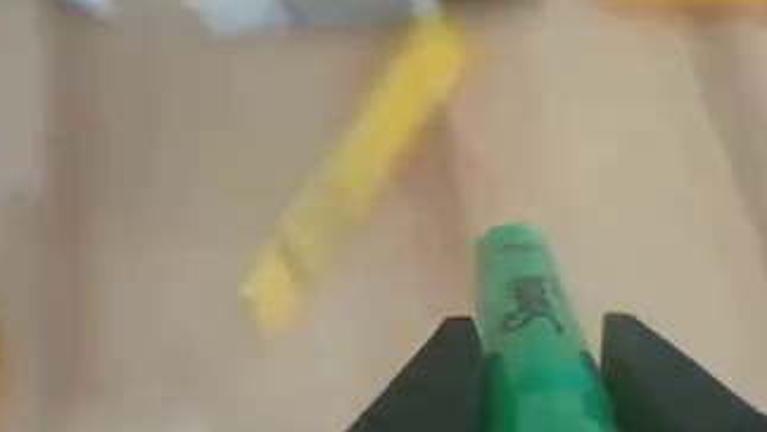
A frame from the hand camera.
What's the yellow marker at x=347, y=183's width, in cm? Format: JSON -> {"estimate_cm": 2}
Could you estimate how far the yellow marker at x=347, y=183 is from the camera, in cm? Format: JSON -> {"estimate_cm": 27}
